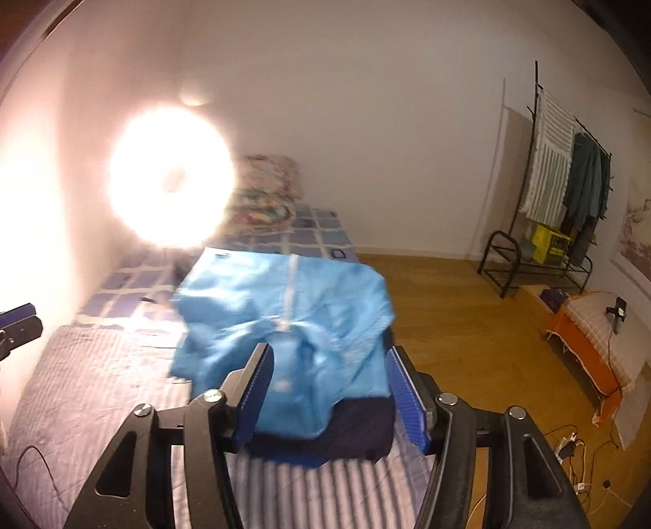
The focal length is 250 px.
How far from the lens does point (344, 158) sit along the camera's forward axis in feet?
4.473

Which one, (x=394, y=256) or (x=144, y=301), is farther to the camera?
(x=394, y=256)

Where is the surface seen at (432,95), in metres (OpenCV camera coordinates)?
(0.680, -1.177, 1.173)

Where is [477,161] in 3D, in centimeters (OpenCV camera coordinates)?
(107.9, -84.1, 141.0)

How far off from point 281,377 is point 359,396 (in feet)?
0.309

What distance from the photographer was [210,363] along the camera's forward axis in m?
0.271

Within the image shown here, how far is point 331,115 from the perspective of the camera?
4.020 feet

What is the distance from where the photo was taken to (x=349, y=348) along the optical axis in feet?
1.002

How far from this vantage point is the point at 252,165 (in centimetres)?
91.4

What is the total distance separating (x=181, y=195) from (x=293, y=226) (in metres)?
0.684

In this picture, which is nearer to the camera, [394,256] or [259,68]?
[259,68]

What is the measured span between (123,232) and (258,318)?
937 millimetres

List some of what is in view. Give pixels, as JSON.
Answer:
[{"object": "clothes rack", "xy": [565, 183]}]

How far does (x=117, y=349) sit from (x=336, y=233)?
0.945m

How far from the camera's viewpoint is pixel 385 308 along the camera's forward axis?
1.146ft

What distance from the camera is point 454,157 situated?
139.6 cm

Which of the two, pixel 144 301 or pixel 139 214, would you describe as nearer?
pixel 139 214

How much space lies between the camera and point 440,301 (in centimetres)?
126.3
